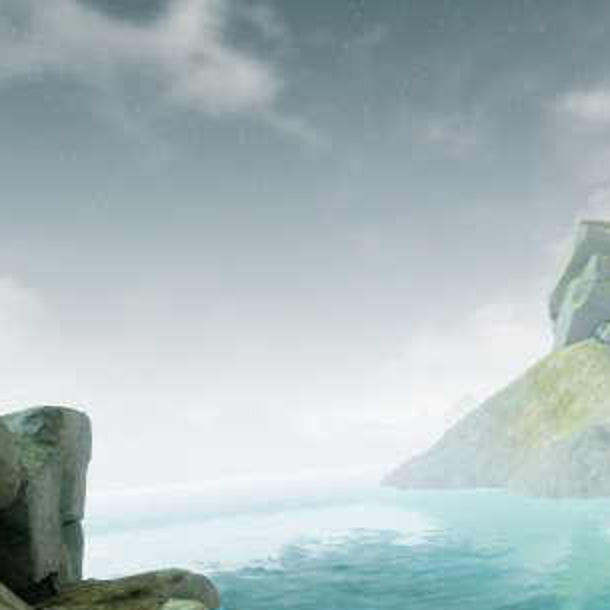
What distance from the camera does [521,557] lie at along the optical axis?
104 ft

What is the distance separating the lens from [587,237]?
63900 millimetres

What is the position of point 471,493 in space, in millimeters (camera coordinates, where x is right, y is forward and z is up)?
(13563, 48842, -15358)

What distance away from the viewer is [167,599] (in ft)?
41.3

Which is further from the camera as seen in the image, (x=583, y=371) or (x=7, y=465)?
(x=583, y=371)

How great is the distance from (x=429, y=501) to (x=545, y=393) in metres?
14.9

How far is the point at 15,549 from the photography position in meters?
14.0

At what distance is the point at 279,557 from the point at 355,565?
9094mm

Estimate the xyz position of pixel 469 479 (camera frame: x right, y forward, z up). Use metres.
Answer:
(14.04, 51.28, -14.89)

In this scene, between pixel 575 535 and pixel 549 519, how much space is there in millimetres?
2867

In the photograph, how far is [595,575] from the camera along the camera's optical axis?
2637 cm

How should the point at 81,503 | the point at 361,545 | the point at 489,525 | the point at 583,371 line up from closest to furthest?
the point at 81,503
the point at 489,525
the point at 361,545
the point at 583,371

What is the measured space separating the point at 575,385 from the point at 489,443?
9.28 metres

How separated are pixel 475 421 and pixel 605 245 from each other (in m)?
23.1

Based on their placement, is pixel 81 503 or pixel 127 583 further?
pixel 81 503

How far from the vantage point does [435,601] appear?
3168cm

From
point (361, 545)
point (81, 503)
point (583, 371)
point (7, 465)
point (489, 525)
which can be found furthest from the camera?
point (583, 371)

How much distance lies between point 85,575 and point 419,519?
32.0 m

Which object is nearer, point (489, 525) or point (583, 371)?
point (489, 525)

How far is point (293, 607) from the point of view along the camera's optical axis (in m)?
42.5

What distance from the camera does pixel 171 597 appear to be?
42.5 feet

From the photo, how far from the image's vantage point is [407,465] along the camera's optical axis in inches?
2668

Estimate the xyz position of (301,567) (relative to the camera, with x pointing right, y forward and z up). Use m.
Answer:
(-0.11, 50.36, -21.44)
